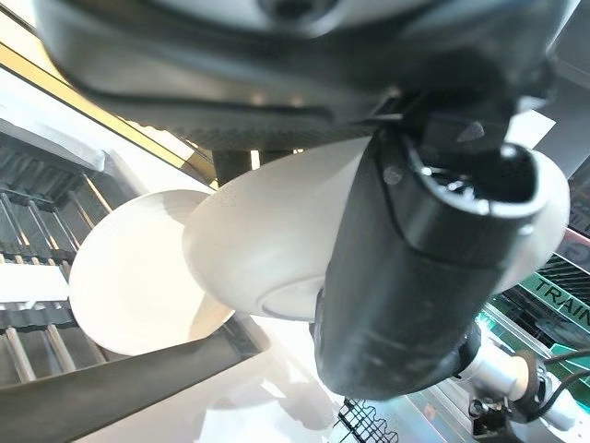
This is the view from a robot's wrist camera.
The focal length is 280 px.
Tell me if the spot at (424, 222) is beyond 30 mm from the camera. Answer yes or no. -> Yes
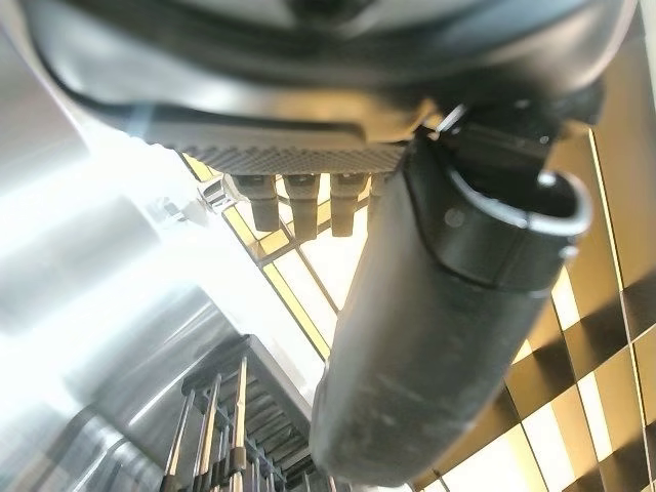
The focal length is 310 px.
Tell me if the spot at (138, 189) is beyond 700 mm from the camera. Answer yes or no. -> No
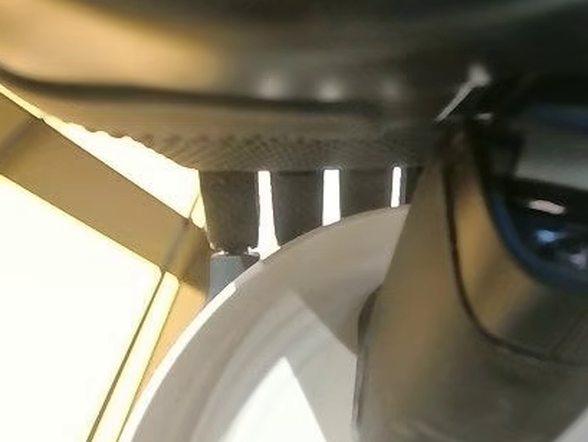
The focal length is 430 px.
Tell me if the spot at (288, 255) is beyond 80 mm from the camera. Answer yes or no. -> Yes
